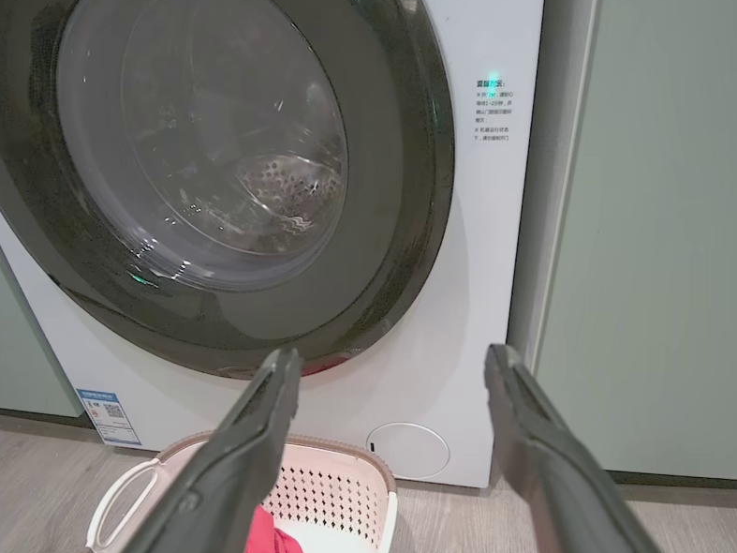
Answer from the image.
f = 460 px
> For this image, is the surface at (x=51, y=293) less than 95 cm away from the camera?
Yes
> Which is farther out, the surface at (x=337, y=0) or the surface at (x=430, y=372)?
The surface at (x=430, y=372)
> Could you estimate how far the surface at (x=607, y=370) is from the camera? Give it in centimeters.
48.9 cm
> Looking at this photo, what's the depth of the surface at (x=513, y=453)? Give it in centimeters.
8.1 cm
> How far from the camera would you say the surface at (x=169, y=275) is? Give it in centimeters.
52.9 cm
